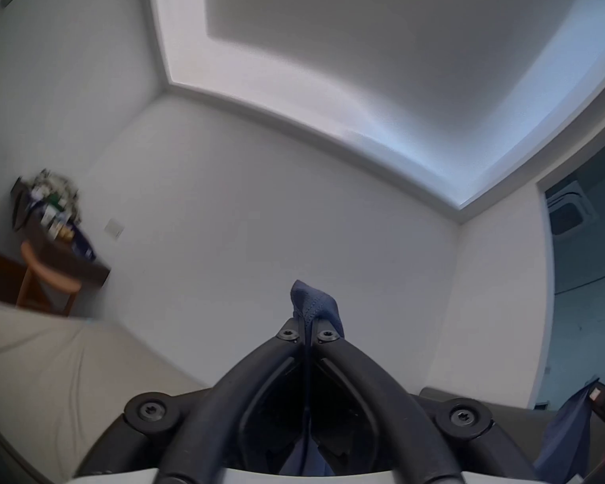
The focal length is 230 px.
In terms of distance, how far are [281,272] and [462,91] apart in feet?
5.569

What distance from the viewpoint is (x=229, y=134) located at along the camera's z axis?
1.698m

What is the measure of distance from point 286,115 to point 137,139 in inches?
55.19

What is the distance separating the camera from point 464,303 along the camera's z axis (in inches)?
51.12

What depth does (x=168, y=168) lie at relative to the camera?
4.981 feet

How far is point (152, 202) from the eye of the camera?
4.635ft

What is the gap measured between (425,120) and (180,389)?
2.298m

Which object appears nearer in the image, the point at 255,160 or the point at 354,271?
the point at 354,271

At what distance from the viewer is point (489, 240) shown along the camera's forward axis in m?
1.272

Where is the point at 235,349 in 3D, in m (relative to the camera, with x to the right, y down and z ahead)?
(-0.389, 0.632, 1.203)

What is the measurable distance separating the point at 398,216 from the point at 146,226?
1.877 m

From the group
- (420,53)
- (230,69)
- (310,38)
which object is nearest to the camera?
(420,53)

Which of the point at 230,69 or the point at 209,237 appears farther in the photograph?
the point at 230,69

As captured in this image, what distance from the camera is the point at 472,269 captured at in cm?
136.3

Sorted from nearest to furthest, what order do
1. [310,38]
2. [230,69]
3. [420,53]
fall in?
[420,53] < [310,38] < [230,69]

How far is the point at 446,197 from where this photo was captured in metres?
1.621

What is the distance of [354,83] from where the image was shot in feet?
4.429

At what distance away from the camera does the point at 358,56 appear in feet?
3.737

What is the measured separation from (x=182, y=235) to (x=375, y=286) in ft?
4.336

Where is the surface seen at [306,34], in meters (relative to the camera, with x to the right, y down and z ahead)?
(0.011, -1.440, 1.121)

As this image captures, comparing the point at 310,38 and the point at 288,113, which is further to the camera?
the point at 288,113

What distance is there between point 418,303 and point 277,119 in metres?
1.792

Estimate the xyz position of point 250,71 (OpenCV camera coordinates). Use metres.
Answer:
(-0.475, -1.490, 1.573)
